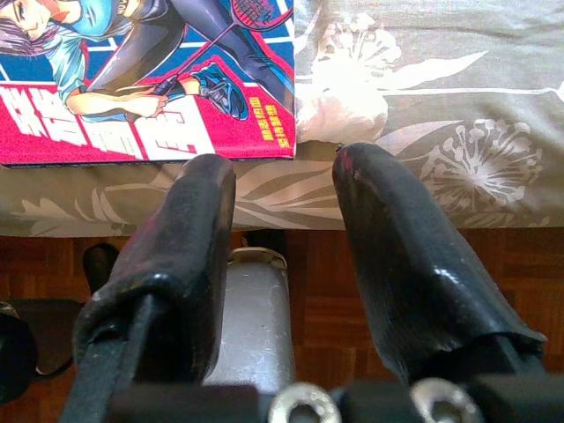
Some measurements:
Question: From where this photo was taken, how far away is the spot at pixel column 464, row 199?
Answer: approx. 25.0 cm

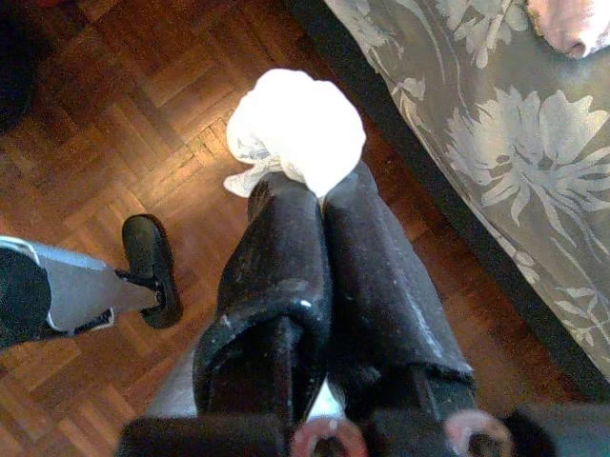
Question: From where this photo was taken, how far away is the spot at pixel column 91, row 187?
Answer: approx. 67.3 cm

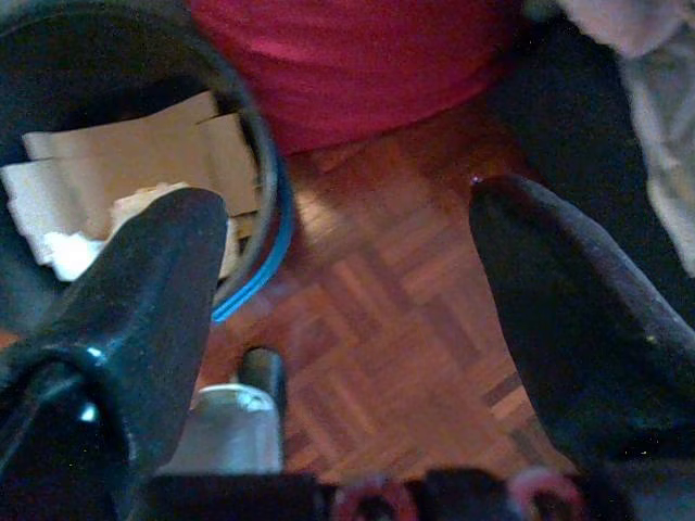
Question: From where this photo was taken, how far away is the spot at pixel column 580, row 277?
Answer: approx. 6.5 cm

